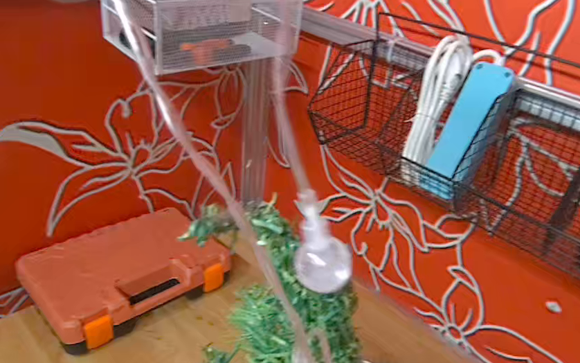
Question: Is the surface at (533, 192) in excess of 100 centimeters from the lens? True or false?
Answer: false

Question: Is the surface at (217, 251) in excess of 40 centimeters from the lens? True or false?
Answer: true

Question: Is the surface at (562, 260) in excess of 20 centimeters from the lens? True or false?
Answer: true

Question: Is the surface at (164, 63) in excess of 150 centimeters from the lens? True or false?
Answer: false

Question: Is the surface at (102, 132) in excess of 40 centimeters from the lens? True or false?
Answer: true

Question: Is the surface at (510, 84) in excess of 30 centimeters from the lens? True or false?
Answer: true

